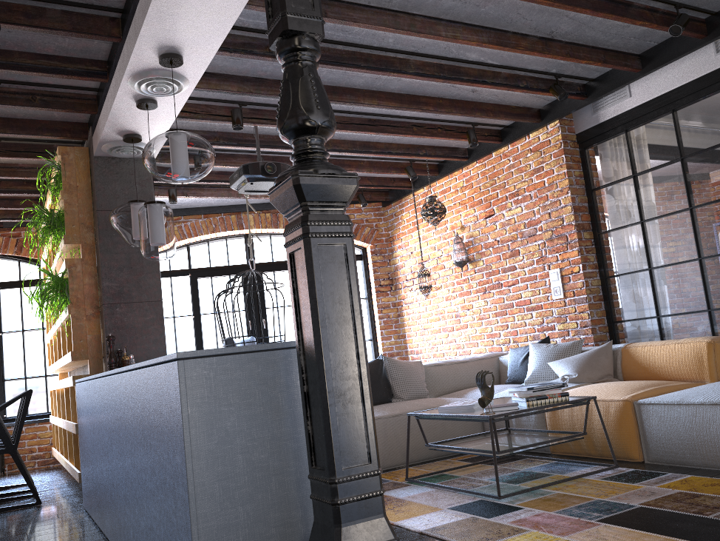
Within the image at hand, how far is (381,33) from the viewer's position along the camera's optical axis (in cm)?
408

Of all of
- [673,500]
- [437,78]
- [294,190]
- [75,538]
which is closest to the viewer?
[294,190]

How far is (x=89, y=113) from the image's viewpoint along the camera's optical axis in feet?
14.6

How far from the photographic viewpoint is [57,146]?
525 cm

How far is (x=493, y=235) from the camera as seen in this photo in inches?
251

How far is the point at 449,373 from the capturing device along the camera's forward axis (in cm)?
560

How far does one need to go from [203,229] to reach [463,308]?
3.15m

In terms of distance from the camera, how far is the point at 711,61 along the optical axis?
15.0 feet

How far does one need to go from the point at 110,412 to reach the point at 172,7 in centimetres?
186

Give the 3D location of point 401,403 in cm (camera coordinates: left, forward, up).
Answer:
(-31, 482, -98)

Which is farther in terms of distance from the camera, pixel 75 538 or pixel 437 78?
pixel 437 78

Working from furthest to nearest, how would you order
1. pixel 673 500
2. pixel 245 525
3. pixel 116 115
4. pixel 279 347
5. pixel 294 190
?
pixel 116 115 → pixel 673 500 → pixel 279 347 → pixel 245 525 → pixel 294 190

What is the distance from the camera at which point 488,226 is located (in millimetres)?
6454

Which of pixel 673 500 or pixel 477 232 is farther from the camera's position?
pixel 477 232

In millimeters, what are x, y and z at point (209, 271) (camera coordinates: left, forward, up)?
(1814, 7903, -9)

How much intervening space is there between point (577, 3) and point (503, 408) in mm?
2339

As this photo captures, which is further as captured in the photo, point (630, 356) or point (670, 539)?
point (630, 356)

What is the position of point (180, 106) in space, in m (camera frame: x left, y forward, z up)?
(1.10, 4.03, 1.00)

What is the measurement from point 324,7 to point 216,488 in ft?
8.82

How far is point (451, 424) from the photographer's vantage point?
4672mm

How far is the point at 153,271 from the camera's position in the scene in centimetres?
476

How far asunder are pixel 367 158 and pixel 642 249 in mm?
2716

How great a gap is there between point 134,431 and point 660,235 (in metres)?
4.14
